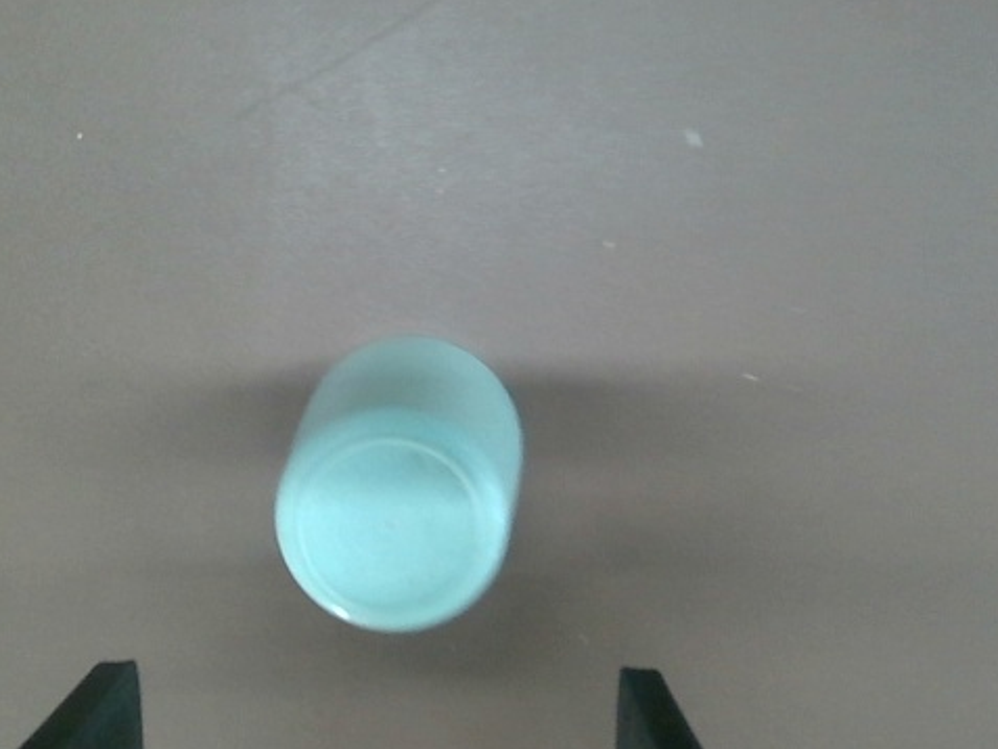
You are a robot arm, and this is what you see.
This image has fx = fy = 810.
Lateral offset, tool tip to the cup?
0.1cm right.
Is the gripper going to be short of the cup even after moving 2cm in the direction it points?
yes
From the hand camera, give the cup's vertical offset from the gripper centerline.
I'd say 2.9cm up.
